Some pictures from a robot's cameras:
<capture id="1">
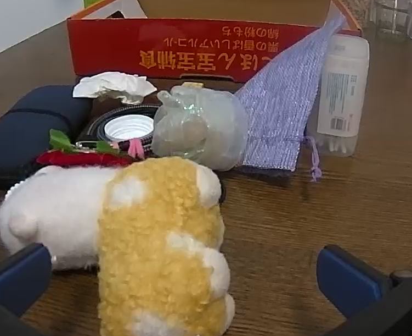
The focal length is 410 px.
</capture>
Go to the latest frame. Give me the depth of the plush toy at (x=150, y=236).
6.6 inches from the camera.
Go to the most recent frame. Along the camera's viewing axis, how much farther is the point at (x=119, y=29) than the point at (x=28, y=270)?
12.3 inches, approximately.
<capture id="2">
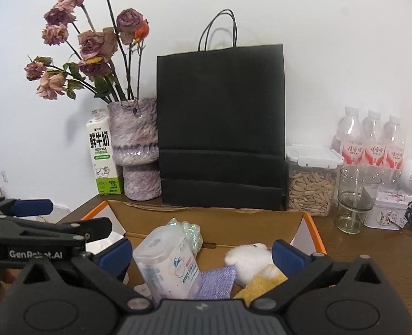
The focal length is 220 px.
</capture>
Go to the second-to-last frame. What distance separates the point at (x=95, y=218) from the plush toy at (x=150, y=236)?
Approximately 1.5 inches.
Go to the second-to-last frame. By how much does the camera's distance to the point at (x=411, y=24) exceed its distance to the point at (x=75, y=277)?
The point at (x=411, y=24) is farther by 16.3 inches.
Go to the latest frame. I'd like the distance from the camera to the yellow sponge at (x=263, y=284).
Its depth is about 7.2 inches.
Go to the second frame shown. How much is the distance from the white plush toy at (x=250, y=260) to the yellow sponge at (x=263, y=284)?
They're about 1.9 inches apart.
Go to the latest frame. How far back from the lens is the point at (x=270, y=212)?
Depth: 11.5 inches.
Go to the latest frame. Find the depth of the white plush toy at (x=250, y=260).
About 9.0 inches.
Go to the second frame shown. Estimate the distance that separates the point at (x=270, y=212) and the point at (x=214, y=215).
It's about 3.3 inches.
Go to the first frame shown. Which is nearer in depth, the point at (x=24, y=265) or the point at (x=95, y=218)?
The point at (x=24, y=265) is closer.
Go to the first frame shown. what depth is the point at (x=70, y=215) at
Depth: 7.5 inches.
